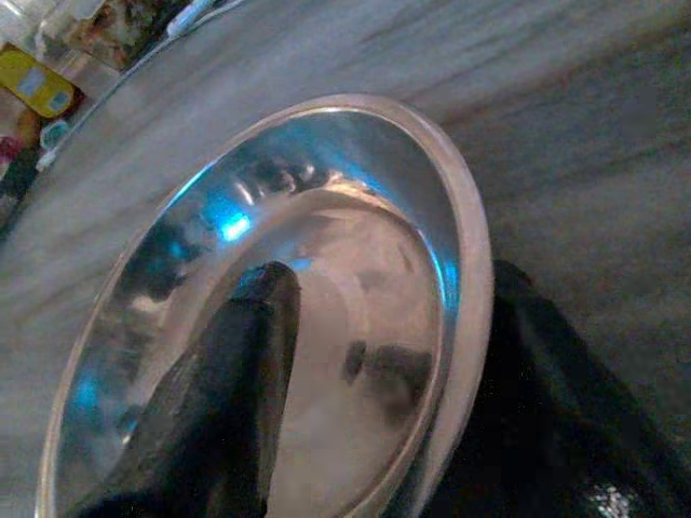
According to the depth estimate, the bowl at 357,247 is 145 mm from the camera.
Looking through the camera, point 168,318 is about 189 mm away.
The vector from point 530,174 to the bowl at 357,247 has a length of 57 mm.
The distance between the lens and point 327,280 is 151 mm.
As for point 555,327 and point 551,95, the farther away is point 551,95.
